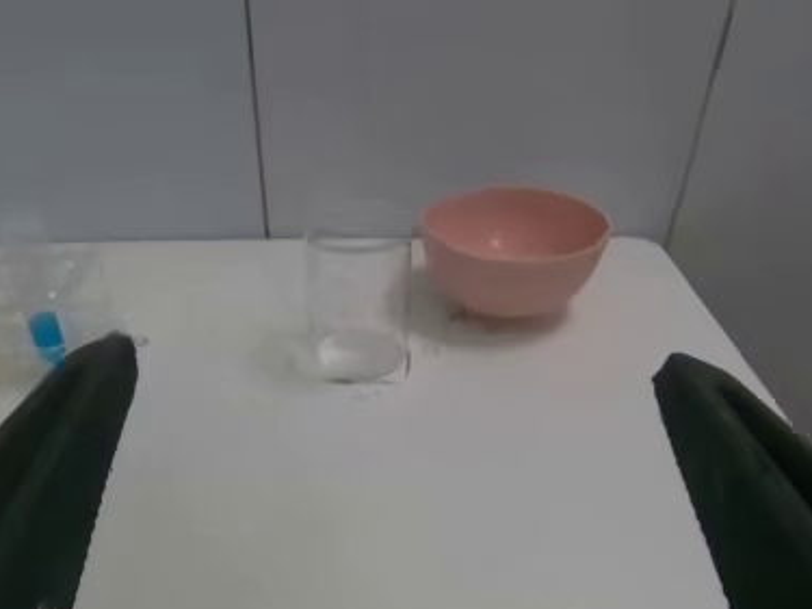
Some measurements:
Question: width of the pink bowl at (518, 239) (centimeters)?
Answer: 12.6 centimeters

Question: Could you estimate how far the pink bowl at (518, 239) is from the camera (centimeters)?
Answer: 61.8 centimeters

